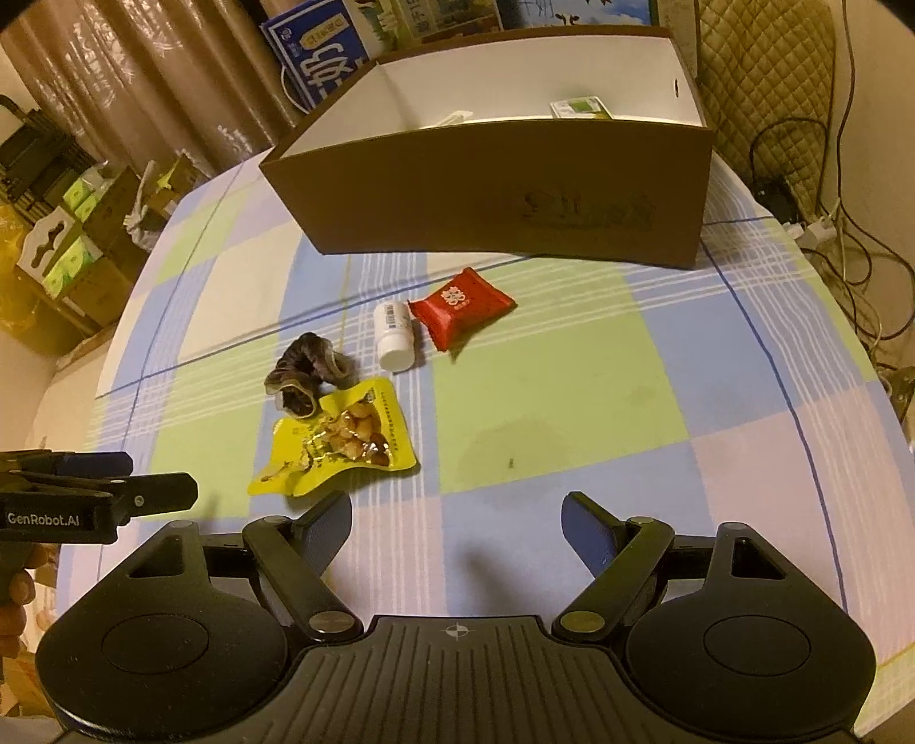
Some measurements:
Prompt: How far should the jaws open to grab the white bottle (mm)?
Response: Looks like 26 mm.

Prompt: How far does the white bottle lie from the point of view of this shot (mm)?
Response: I'd say 284 mm.

